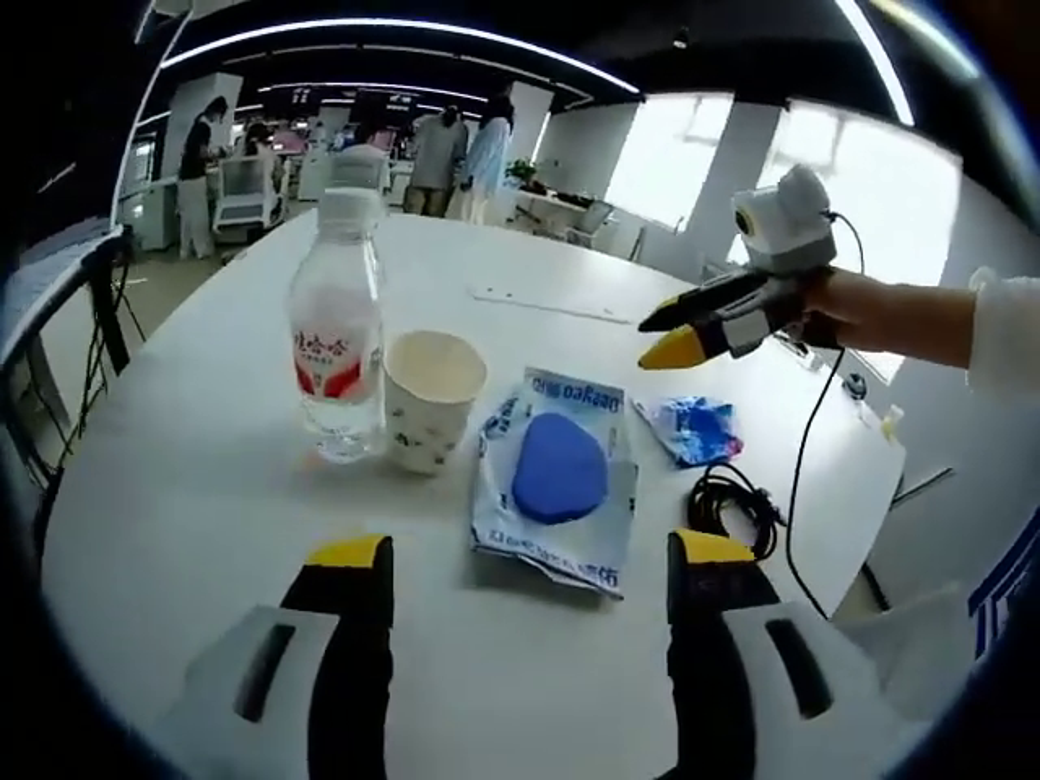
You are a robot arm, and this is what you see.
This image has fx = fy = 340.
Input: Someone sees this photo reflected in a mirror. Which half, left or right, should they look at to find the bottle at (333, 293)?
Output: right
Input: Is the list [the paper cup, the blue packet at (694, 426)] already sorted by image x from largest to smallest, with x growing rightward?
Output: no
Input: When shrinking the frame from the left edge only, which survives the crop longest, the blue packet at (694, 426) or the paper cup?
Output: the blue packet
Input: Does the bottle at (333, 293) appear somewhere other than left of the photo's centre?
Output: no
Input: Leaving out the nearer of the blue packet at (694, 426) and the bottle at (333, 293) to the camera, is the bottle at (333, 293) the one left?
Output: no
